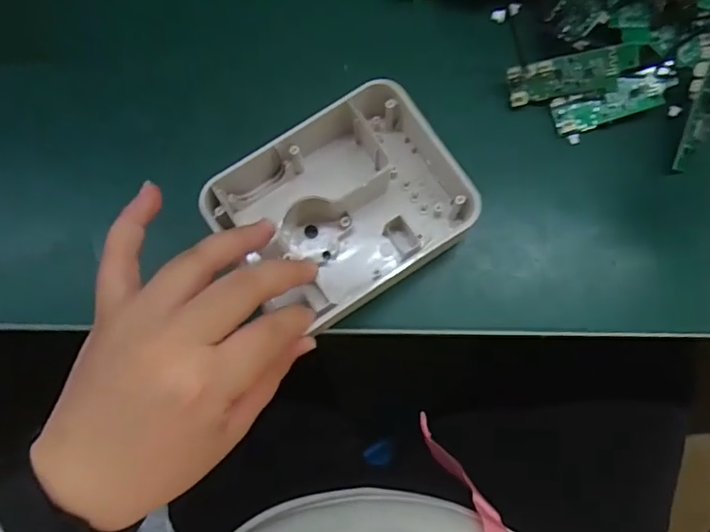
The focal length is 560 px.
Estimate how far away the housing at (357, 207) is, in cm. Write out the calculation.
Edges: (265, 309), (467, 174)
Real size ≈ 13.8 cm
Size in the image = √((467 − 265)² + (309 − 174)²) = 243 px
Depth = focal length × real size ÷ size in the image = 560 × 13.8 ÷ 243 = 31.8 cm
